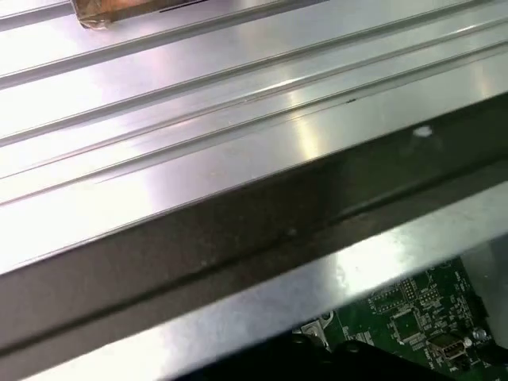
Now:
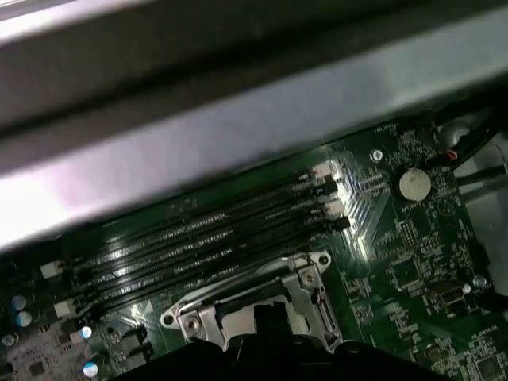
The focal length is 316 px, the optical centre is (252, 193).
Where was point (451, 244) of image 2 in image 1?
[449, 295]
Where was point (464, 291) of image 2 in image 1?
[465, 345]
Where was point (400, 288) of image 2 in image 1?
[402, 341]
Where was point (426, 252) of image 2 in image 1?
[426, 304]
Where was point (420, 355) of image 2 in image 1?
out of view
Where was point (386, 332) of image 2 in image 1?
out of view
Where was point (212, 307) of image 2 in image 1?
hidden
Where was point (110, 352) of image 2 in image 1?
out of view
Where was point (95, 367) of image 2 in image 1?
out of view
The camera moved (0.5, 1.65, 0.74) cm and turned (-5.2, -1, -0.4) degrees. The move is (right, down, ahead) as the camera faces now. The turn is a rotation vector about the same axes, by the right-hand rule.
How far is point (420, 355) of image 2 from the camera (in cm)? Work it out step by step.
Same point in image 1: out of view, so can't triangulate
Estimated depth ≈ 18.8 cm
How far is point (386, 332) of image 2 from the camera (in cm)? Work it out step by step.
Same point in image 1: out of view, so can't triangulate
Estimated depth ≈ 18.6 cm
